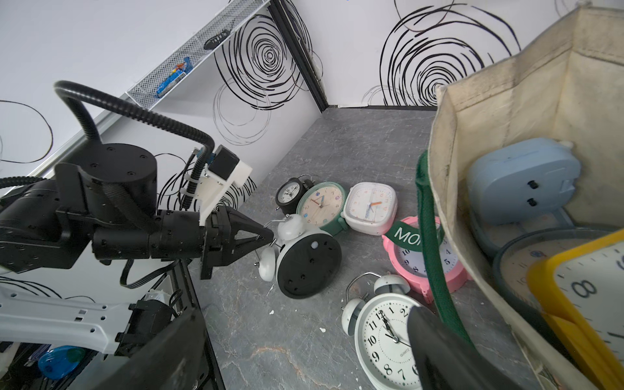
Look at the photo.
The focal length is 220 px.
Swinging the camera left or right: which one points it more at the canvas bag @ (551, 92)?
Right
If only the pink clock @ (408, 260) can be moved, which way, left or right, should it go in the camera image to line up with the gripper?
Left
